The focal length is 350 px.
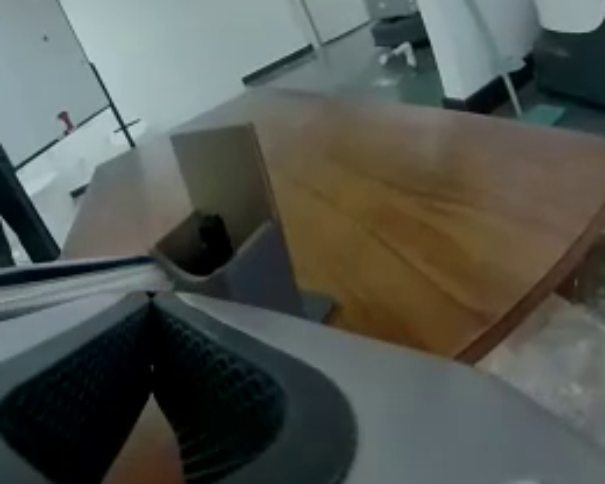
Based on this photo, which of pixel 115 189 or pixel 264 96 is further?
pixel 264 96

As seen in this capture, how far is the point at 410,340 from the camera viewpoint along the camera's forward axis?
0.25 meters

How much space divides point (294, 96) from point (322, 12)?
3.09 metres

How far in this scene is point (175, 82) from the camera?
2952mm

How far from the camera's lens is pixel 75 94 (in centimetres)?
148.4

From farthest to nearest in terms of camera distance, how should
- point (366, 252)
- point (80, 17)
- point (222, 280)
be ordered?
point (80, 17)
point (366, 252)
point (222, 280)

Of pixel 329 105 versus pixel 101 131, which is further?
pixel 101 131

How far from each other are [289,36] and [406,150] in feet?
11.01

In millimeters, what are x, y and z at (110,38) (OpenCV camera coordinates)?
(-1677, -1813, 2504)

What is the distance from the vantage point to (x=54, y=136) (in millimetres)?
1240

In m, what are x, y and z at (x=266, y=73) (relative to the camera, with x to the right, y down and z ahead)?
(-0.278, -1.634, 3.273)

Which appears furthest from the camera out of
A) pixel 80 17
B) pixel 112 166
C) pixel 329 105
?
pixel 80 17

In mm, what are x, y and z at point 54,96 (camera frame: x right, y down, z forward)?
(-1157, -641, 1292)

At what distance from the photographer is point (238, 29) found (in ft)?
9.76

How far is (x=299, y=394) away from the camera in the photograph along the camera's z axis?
3.36 inches

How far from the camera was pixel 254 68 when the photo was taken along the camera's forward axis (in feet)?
10.54

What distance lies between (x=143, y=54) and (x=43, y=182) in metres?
1.54

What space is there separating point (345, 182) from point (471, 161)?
0.14 meters

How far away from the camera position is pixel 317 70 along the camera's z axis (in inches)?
105.37

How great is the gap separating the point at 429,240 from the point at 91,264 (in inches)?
10.34

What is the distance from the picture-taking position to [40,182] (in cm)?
245.2

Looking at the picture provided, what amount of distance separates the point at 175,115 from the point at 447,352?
11.030 feet

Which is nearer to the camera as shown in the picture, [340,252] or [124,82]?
[340,252]
